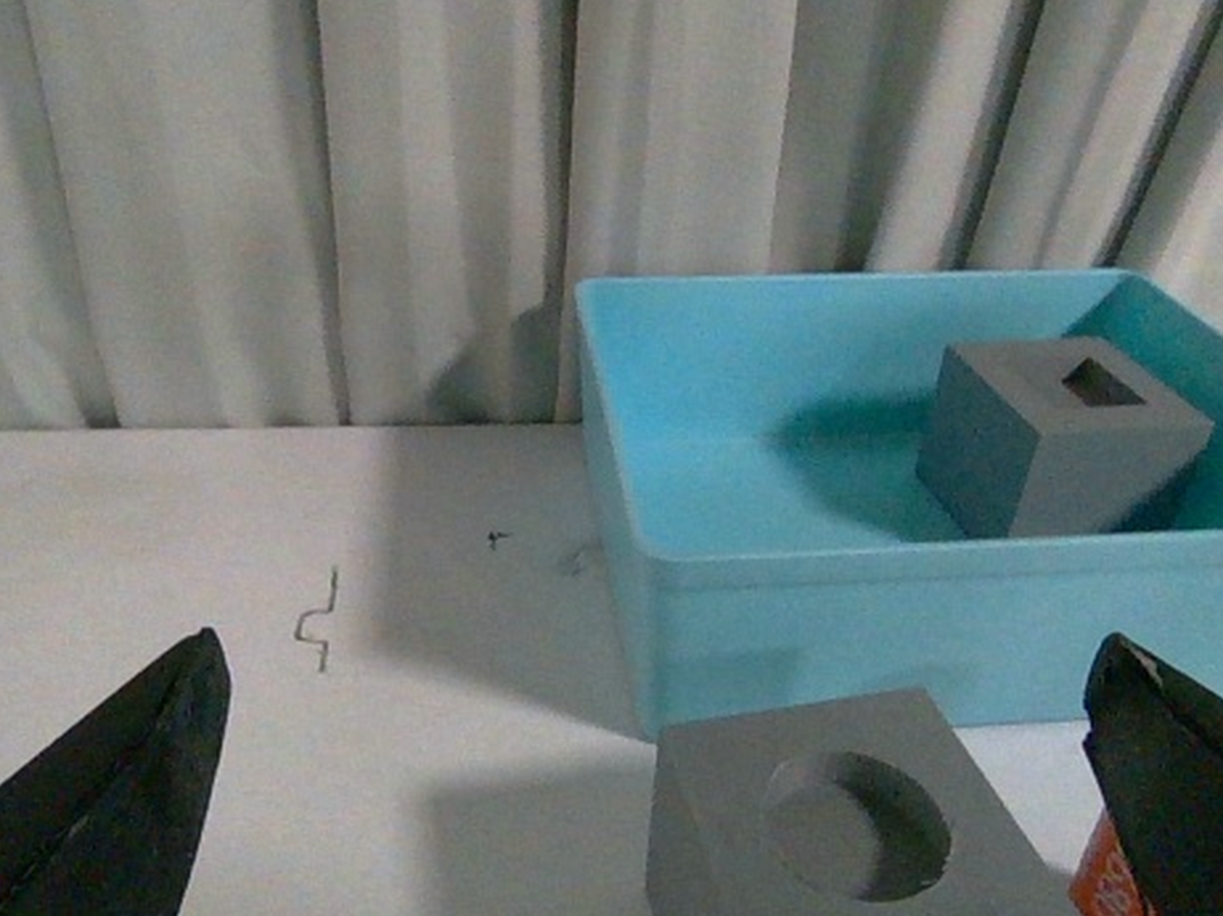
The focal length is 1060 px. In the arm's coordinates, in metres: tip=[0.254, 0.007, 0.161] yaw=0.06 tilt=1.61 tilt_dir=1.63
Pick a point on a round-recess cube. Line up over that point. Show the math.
Round-recess cube: pixel (859, 885)
Spot straight below the gripper: below the picture
Offset right in the picture ≈ 0.086 m
Offset up in the picture ≈ 0.118 m
Picture right, in the arm's axes = (cos(yaw), sin(yaw)) = (cos(0.06), sin(0.06)) = (0.998, 0.060)
Picture up, in the arm's axes = (-sin(yaw), cos(yaw)) = (-0.060, 0.998)
Move = offset right × picture right + offset up × picture up = 0.086 × (0.998, 0.060) + 0.118 × (-0.060, 0.998) = (0.079, 0.123) m
Target = tip + move = (0.254, 0.007) + (0.079, 0.123) = (0.333, 0.130) m
Distance to move = √(0.079² + 0.123²) = 0.146 m
Lined up to begin with (within 0.02 m)? 0.146 ≥ 0.02, so no
